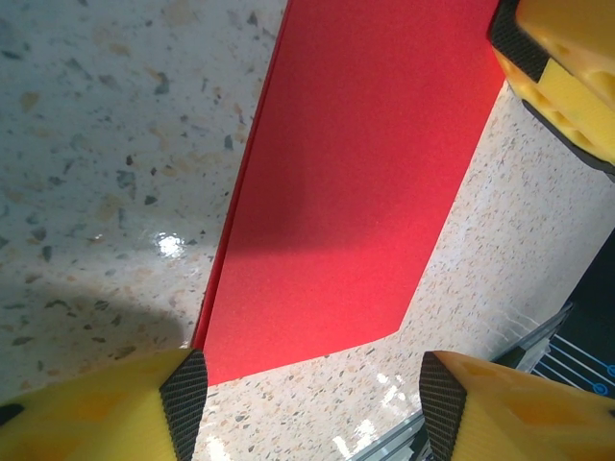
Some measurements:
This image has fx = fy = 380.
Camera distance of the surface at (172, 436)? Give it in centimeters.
Estimated at 7.5 cm.

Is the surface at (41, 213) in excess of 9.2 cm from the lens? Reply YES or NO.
NO

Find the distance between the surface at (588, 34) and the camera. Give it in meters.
About 0.079 m.

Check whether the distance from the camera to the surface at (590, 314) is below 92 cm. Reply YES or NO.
YES

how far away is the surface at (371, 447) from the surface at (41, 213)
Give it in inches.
About 9.9 in.

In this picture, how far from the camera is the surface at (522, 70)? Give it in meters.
I'd estimate 0.115 m.

